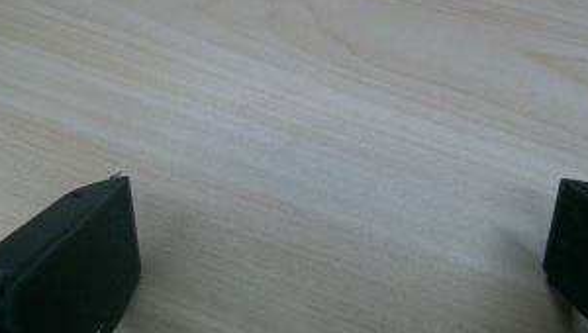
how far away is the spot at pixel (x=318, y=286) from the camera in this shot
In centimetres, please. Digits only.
9.5
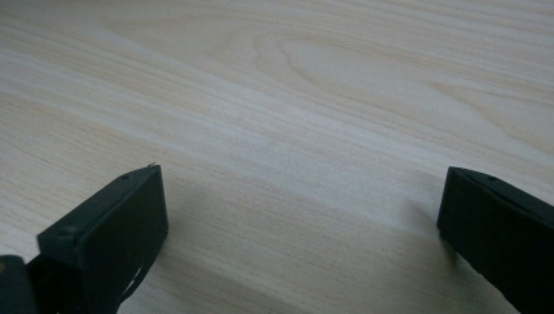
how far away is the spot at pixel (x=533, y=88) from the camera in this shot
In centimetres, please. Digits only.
12.5
